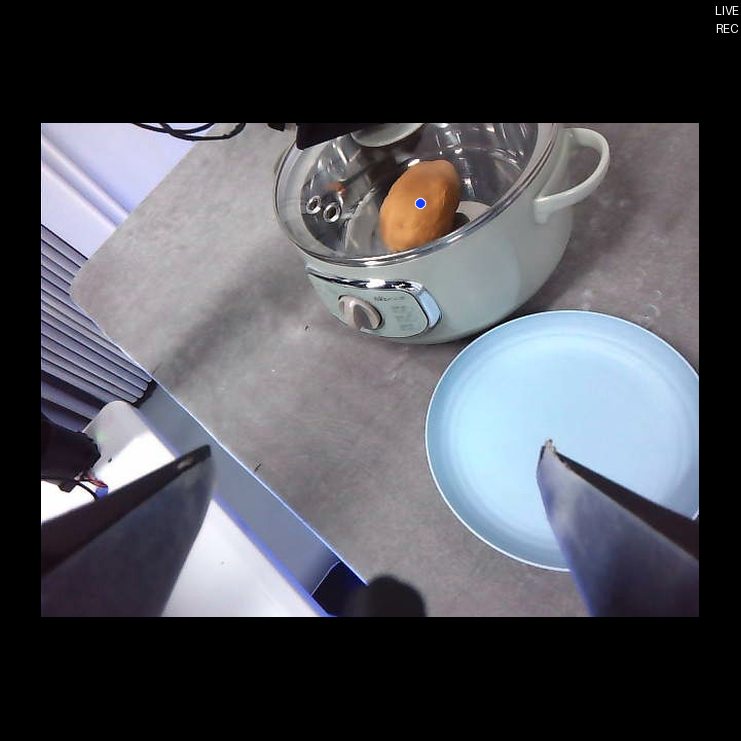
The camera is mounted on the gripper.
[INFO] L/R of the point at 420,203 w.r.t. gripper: Right
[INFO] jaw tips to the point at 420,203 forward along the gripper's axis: 12.0 in
